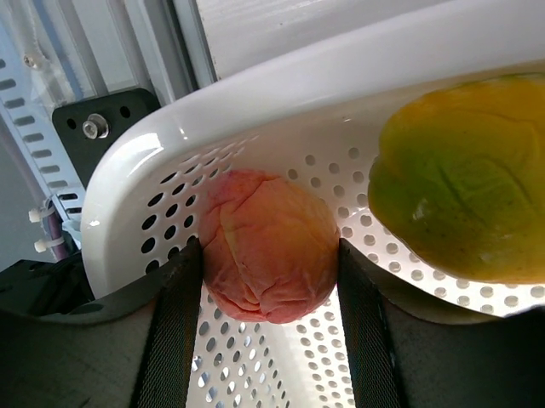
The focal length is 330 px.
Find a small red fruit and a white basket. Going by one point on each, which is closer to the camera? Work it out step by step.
Small red fruit: pixel (268, 242), depth: about 12.1 cm
White basket: pixel (281, 94), depth: about 7.6 cm
Depths: 7.6 < 12.1
Closer: white basket
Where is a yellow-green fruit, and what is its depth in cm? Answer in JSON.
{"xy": [467, 178], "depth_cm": 9.8}
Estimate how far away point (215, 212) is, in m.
0.13
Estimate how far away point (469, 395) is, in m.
0.05
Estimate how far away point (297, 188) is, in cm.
13.5
